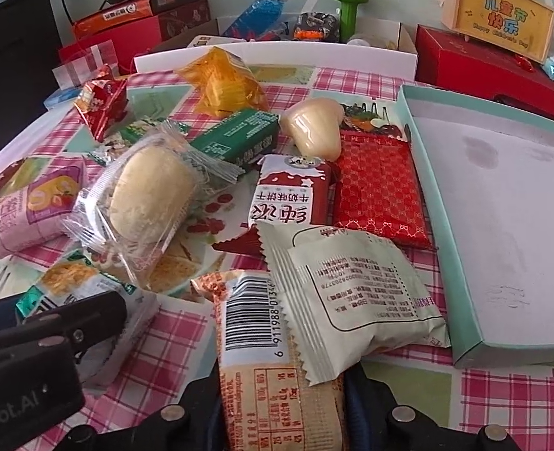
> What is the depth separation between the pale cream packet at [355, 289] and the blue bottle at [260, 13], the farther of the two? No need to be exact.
~426 millimeters
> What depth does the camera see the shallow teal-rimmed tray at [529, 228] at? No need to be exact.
~167 millimeters
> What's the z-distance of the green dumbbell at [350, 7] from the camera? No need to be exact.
~501 millimeters
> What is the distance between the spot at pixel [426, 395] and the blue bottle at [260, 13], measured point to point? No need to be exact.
~657 millimeters
